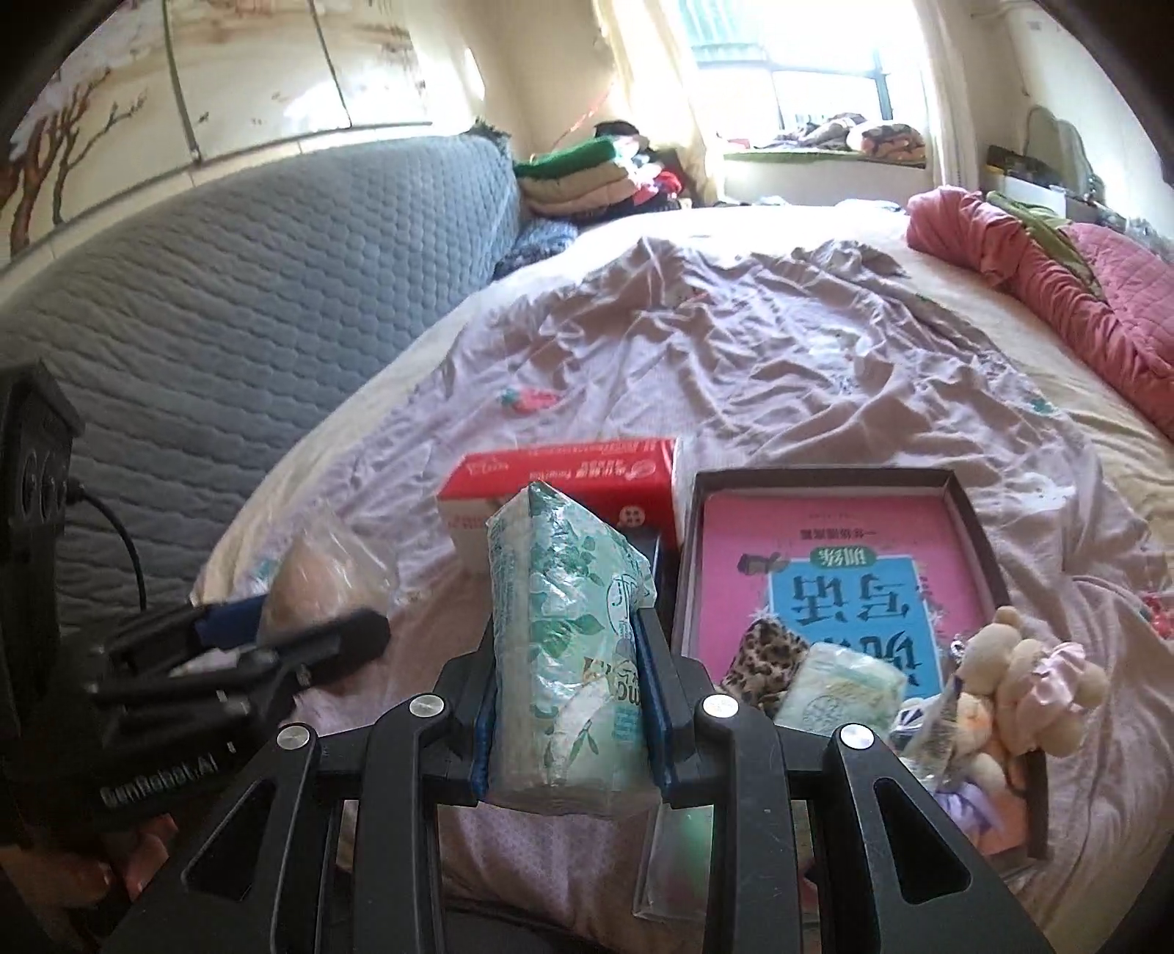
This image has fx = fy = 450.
Operator: How wide should I open the fingers to get around the green-and-white tissue pack at (569,581)? Use a full sentence.
Robot: The green-and-white tissue pack at (569,581) measures 2.9 cm across.
Operator: camera to the green-and-white tissue pack at (569,581) distance pls
Use a full sentence.
Robot: The z-distance from the camera to the green-and-white tissue pack at (569,581) is 9.6 cm.
